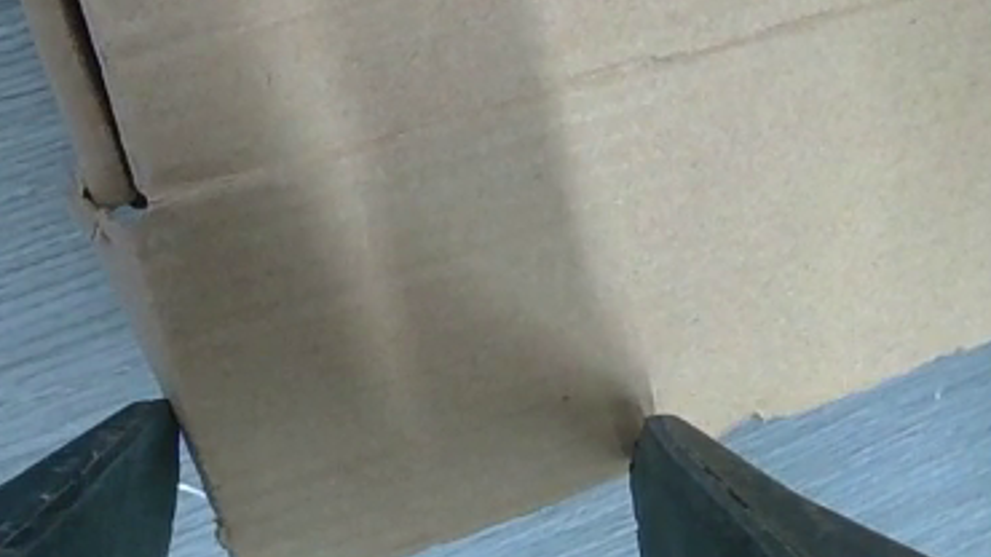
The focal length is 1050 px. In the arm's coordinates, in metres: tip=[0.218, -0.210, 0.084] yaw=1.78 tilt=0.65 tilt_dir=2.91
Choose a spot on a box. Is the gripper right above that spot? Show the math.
Box: pixel (566, 44)
Going straight down, the gripper lands at: (395, 416)
Gap right in the image ≈ 0.020 m
Gap up in the image ≈ 0.052 m
Image right, in the arm's axes = (cos(yaw), sin(yaw)) = (cos(1.78), sin(1.78)) = (-0.208, 0.978)
Image up, in the arm's axes = (-sin(yaw), cos(yaw)) = (-0.978, -0.208)
Move = gap right × image right + gap up × image up = 0.020 × (-0.208, 0.978) + 0.052 × (-0.978, -0.208) = (-0.055, 0.009) m
New position = tip + move = (0.218, -0.210) + (-0.055, 0.009) = (0.163, -0.201) m
Distance to move = √((-0.055)² + 0.009²) = 0.056 m
Lined up (within 0.02 m)? 0.056 ≥ 0.02, so no
